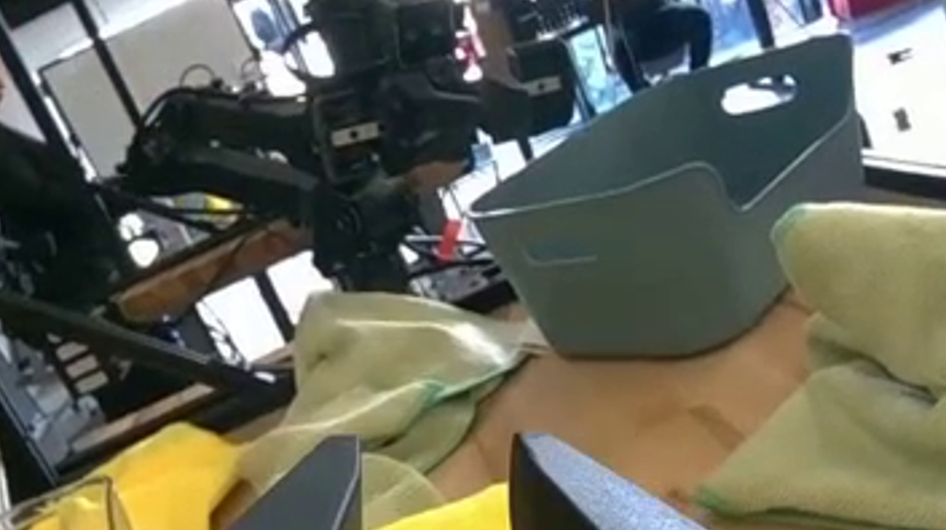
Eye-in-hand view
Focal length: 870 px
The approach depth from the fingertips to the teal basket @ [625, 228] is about 0.40 metres.
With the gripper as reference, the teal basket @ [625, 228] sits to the right.
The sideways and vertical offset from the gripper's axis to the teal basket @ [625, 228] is 0.13 metres to the right and 0.07 metres down.
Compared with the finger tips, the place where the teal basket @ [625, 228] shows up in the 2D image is higher.
